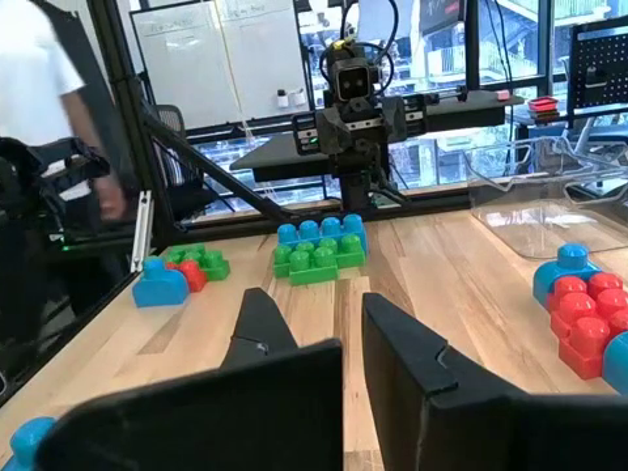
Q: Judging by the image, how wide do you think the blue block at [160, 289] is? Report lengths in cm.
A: 6.2
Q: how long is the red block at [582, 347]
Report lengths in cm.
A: 4.5
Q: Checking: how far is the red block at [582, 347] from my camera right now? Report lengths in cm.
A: 32.6
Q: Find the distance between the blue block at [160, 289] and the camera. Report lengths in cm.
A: 54.8
